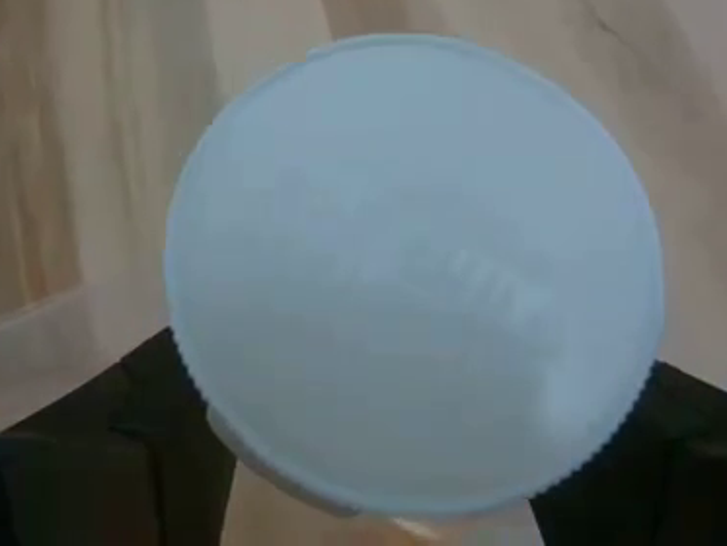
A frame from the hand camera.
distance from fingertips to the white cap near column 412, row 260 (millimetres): 48
